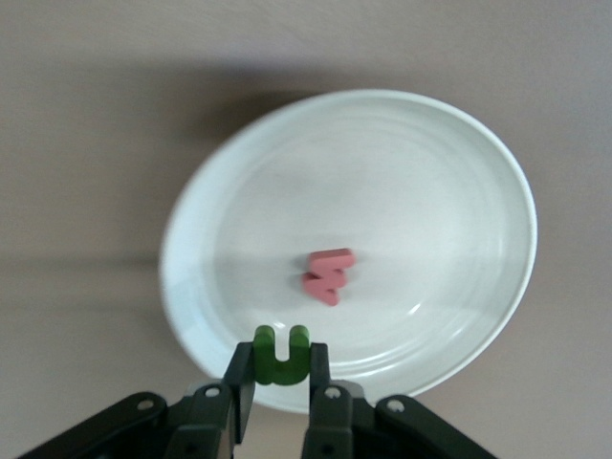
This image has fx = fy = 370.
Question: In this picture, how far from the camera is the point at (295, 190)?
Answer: 190 mm

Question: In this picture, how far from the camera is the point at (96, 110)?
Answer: 170 mm

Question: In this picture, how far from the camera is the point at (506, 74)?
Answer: 180 mm

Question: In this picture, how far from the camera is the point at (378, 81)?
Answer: 177 mm

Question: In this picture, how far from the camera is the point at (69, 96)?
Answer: 166 mm

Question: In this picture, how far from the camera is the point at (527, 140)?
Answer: 196 mm

